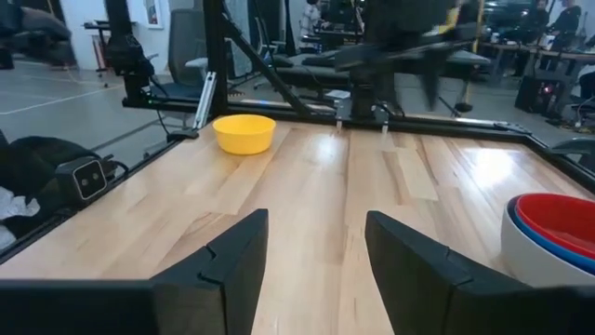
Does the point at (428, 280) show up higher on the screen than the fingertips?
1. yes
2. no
2
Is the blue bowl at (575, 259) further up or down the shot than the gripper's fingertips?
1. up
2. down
2
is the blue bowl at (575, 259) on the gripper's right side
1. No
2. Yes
2
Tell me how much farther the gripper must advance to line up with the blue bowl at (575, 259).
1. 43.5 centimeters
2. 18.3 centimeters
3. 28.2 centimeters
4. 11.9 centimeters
4
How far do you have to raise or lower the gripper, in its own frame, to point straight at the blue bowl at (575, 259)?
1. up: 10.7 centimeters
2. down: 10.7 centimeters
2
